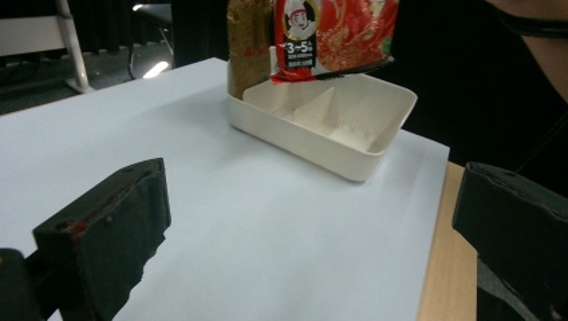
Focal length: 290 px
the pouch seen at 331,34 range from camera: 30 cm
range the surface at 503,258 to the pouch seen at 331,34: 28 cm
camera range gap the surface at 157,59 over the surface at 265,209: 188 cm
how much farther the surface at 411,258 is than the surface at 503,258: 21 cm
camera-to-surface at 135,293 distance: 21 cm
